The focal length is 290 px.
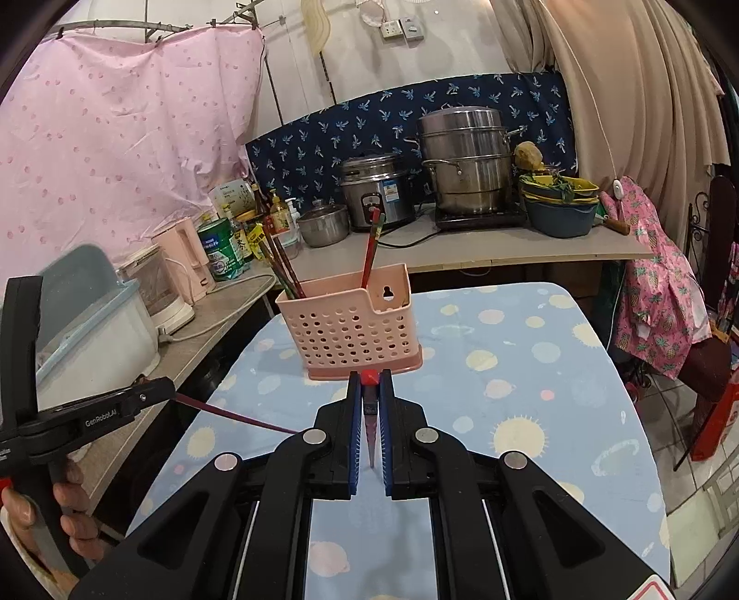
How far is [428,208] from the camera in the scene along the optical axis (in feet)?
3.70

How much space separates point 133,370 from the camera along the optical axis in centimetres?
41.0

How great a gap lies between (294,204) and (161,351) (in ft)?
3.20

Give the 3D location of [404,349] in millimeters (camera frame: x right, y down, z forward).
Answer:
(48, 56, 406)

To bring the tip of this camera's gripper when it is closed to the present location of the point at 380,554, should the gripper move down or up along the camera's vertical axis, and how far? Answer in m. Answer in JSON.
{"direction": "down", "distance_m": 0.198}

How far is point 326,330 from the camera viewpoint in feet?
1.30

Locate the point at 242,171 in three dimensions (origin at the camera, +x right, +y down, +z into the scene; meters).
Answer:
(-0.627, -0.675, 1.173)

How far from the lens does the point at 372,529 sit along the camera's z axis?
22.6cm

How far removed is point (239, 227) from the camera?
3.314ft

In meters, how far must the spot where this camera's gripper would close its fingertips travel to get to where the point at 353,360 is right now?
0.29

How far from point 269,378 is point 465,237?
61.7cm

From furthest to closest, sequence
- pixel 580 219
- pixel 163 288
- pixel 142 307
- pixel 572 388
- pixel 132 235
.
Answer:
pixel 163 288 > pixel 132 235 > pixel 580 219 > pixel 142 307 > pixel 572 388

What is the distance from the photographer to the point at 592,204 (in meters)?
0.55

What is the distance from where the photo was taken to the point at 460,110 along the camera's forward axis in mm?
607

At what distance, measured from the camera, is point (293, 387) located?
0.45 meters

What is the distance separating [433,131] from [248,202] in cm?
90.2

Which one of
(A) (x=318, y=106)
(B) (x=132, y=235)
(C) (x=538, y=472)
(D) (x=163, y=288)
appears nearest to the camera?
(C) (x=538, y=472)

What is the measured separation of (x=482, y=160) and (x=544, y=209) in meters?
0.21

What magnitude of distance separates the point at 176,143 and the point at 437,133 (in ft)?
3.10

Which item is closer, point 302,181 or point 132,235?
point 132,235

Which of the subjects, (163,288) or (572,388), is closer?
(572,388)

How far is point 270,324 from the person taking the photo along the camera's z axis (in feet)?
2.16

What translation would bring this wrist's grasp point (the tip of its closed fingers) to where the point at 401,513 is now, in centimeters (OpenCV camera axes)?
(2.9, 17.0, 10.8)

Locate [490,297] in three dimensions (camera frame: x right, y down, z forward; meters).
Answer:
(0.236, -0.026, 0.533)

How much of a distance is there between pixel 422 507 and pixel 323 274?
610mm

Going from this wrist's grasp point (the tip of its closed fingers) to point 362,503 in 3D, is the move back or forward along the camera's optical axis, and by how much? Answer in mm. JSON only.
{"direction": "forward", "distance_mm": 126}

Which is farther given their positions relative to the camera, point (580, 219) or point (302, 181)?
point (302, 181)
